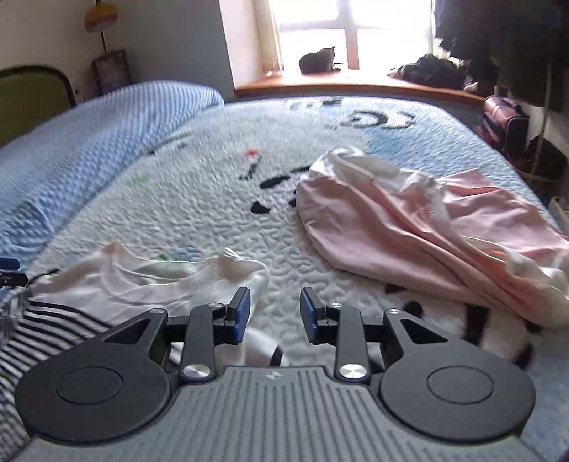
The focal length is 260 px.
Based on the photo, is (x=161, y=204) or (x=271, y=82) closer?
(x=161, y=204)

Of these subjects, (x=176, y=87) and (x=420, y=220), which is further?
(x=176, y=87)

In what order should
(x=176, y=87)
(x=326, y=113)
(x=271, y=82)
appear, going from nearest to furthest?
(x=326, y=113) < (x=176, y=87) < (x=271, y=82)

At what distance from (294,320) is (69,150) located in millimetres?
762

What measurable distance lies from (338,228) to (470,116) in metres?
1.431

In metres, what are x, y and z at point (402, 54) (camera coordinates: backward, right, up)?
(-1.677, 1.055, 1.552)

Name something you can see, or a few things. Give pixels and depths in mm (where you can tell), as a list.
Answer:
- wooden window sill [356, 85]
- cat [317, 60]: 1712 mm
- green chair [32, 96]
- crumpled pink garment [409, 227]: 267 mm

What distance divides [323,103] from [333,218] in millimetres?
684

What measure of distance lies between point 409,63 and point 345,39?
2.466 feet

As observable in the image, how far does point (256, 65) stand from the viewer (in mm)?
1710

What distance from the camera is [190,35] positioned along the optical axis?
1217mm

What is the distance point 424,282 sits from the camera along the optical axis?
0.720 ft

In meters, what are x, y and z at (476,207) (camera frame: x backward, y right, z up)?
(-0.284, 0.268, 0.039)

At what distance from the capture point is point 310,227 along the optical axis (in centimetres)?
31.2

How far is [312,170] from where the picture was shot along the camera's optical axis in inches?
15.39

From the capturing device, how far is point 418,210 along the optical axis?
28.2 cm

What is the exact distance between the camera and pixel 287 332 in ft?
0.716

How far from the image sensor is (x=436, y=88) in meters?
1.161
